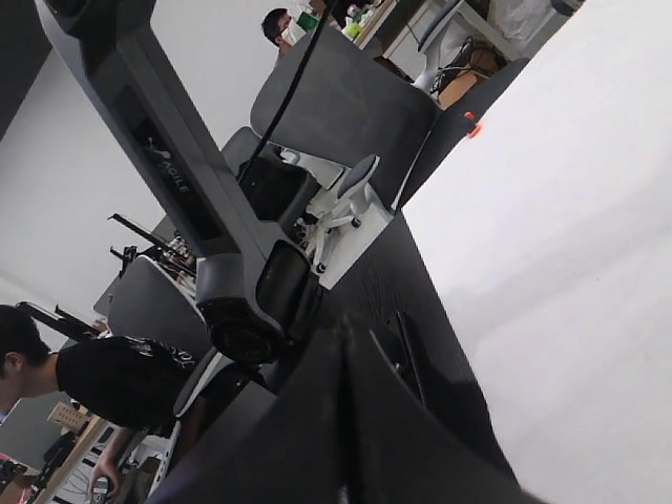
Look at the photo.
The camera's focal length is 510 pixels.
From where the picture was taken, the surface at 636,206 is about 32 centimeters away.
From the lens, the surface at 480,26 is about 215 centimeters away.
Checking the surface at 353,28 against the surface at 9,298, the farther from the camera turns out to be the surface at 9,298.
